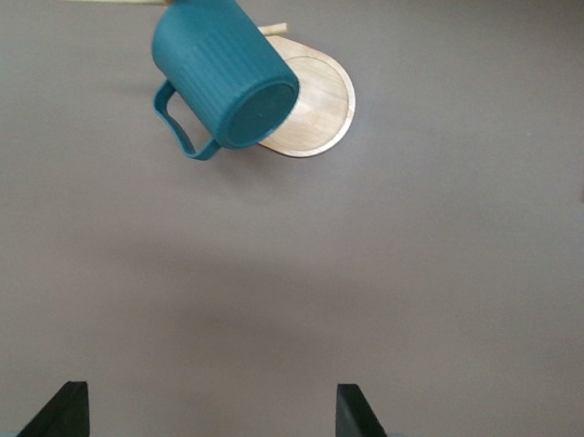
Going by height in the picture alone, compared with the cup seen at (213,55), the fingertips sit lower.
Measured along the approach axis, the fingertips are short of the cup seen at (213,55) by 5.9 inches.
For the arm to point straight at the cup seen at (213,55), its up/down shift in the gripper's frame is 6.9 inches up.
